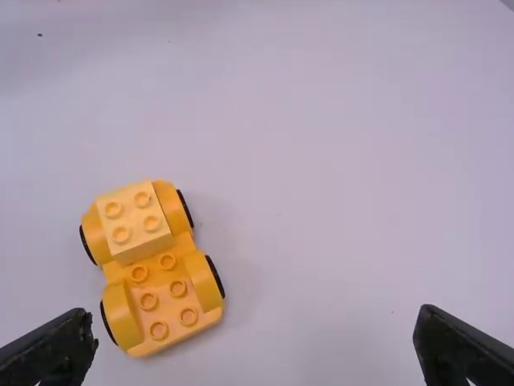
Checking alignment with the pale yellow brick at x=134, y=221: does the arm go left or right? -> left
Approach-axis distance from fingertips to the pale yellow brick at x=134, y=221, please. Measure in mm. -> around 83 mm
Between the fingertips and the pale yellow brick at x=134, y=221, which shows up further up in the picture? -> the pale yellow brick at x=134, y=221
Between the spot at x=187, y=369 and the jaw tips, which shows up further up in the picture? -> the jaw tips
